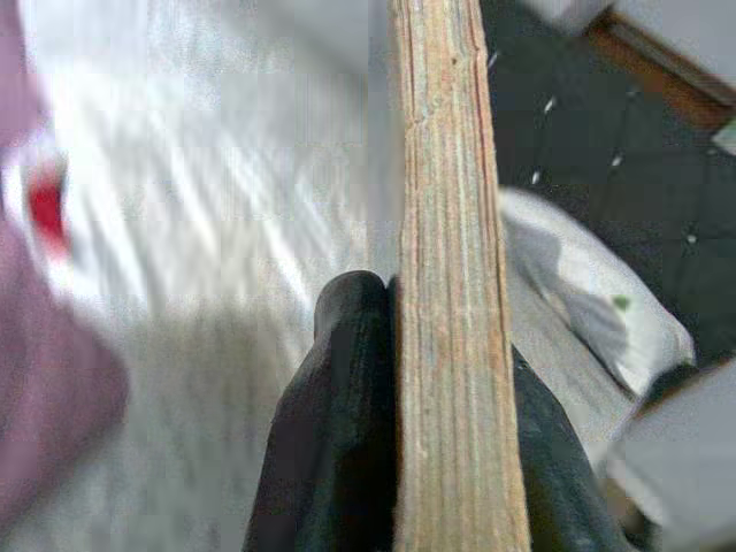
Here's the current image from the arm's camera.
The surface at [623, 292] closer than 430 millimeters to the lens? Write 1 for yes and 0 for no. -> 0
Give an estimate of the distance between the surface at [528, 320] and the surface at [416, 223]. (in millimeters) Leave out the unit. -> 724
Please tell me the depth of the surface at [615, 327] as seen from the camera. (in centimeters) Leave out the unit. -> 101.6
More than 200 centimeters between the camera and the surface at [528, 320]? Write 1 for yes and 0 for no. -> 0
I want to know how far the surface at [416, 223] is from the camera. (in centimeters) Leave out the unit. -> 6.4
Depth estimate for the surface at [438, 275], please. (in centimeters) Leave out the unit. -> 6.2
